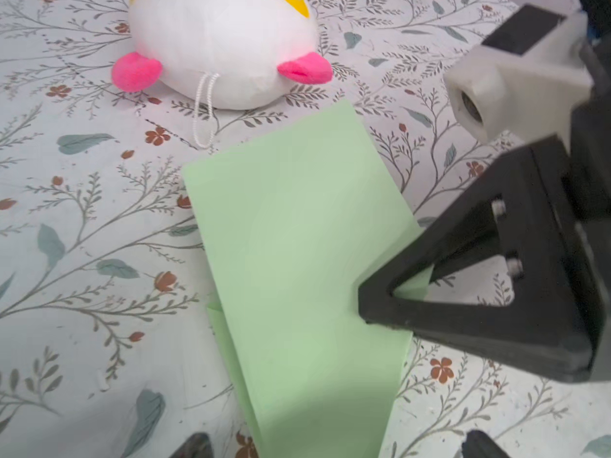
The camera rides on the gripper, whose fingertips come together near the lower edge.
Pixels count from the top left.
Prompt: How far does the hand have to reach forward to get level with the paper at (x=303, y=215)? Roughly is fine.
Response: 10 cm

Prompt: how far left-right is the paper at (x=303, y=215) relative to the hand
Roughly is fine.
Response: left: 2 cm

